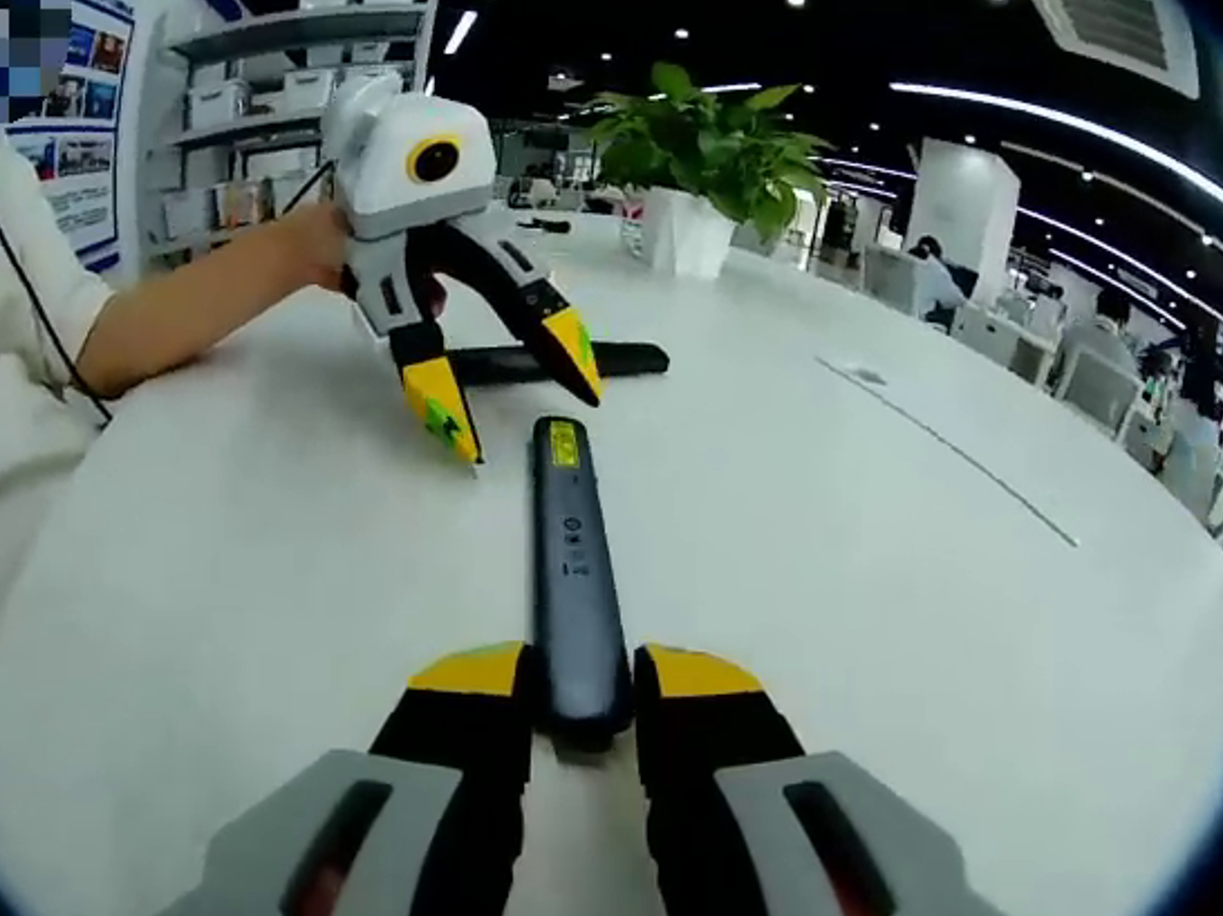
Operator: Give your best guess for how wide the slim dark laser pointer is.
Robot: For the slim dark laser pointer, the width is 2.4 centimeters.
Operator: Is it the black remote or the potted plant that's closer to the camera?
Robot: Of the two, the black remote and the potted plant, the one nearest the camera is the black remote.
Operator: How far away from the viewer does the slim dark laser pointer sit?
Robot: The distance between the lens and the slim dark laser pointer is 14.5 centimeters.
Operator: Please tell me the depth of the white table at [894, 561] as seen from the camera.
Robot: The white table lies at roughly 16.8 centimeters from the camera.
